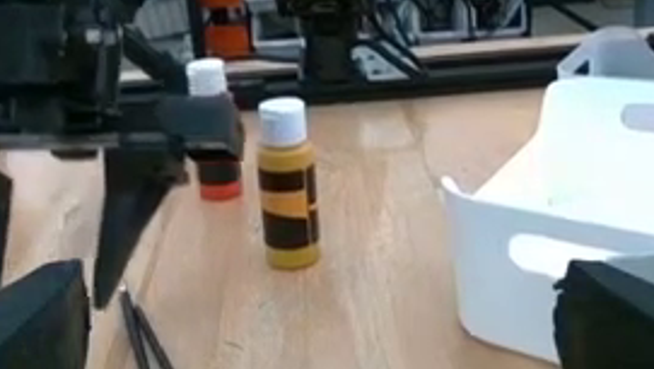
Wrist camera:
Guess how far point column 290, row 211 is from the lens. [cm] Roughly is fine. Tell me briefly.
Answer: It's 47 centimetres away.
Guess how far point column 411, row 326 is from the lens. [cm] Roughly is fine. Tell me briefly.
Answer: Roughly 43 centimetres from the viewpoint.
In terms of distance to the camera, which is greater: point column 442, row 307 or point column 423, row 73? Tell me briefly.
Answer: That's point column 423, row 73.
Can you tell how far point column 242, row 312 is from the camera? [cm] Roughly is fine. Tell me briefly.
Answer: Roughly 45 centimetres from the viewpoint.
the depth at point column 310, row 307? [cm] Roughly is fine. Tell me briefly.
Answer: Around 45 centimetres.
Work out how far point column 285, row 203 is from the camera's viewpoint. [cm] Roughly is fine. Tell me briefly.
Answer: I'd estimate 47 centimetres.
